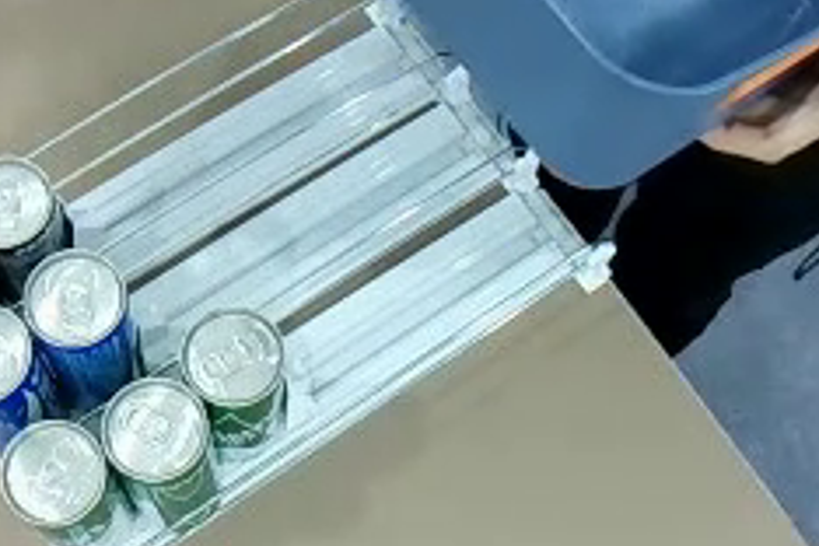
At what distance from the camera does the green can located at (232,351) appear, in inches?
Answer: 24.2 inches.
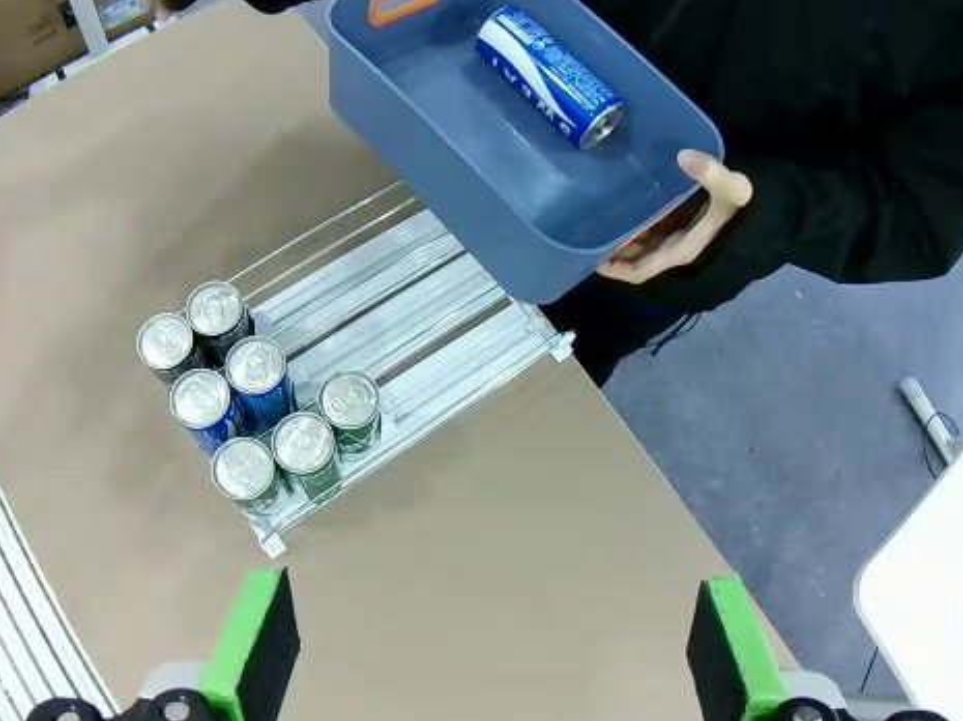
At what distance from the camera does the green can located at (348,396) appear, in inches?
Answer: 24.2 inches.
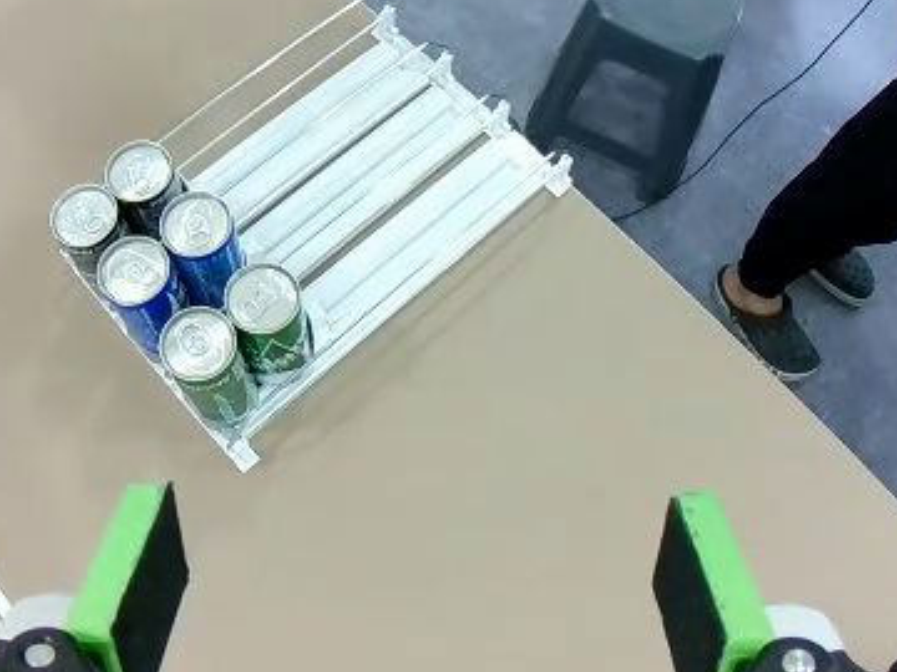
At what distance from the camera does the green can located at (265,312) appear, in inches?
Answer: 23.2 inches.
